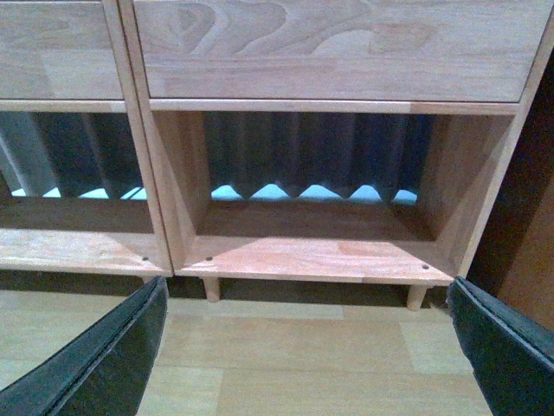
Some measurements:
**Who's farther from the camera here, the spot at (x=181, y=97) or the spot at (x=475, y=172)?**
the spot at (x=475, y=172)

**Distance of the spot at (x=31, y=75) from the lens in centimeters?**
48.5 centimetres

**I'd like the distance from the camera to the spot at (x=334, y=364). Answer in centimeters.**
67.3 centimetres

**Which is nearer in depth, the spot at (x=506, y=362) or the spot at (x=48, y=16)?**
the spot at (x=506, y=362)

**distance the spot at (x=31, y=75) and the spot at (x=334, y=364)
Answer in centimeters.**
70.0 centimetres

**Tell me how far into the scene the spot at (x=164, y=87) sits, measured from the camera. Answer in centimeters.**
48.7 centimetres

